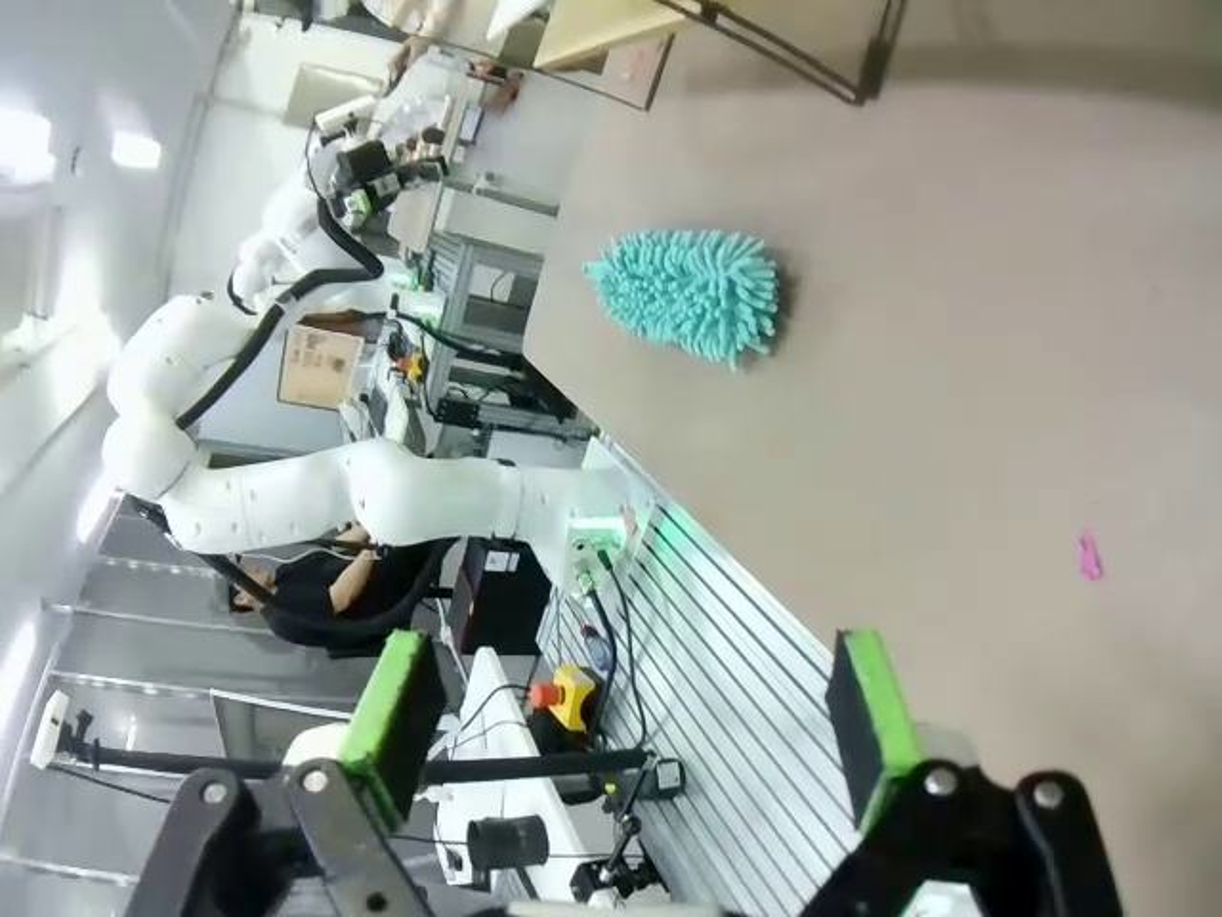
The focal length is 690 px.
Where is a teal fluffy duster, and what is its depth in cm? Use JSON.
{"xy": [694, 291], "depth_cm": 58.9}
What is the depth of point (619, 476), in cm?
102.9
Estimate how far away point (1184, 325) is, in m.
0.257
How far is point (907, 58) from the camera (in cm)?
43.3
